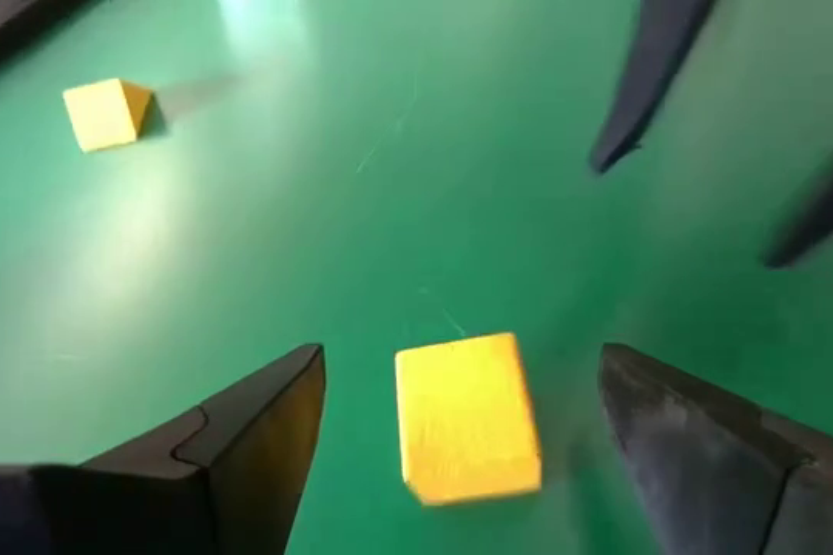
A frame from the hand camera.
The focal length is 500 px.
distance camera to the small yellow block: 10.7 centimetres
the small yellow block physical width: 2.8 centimetres
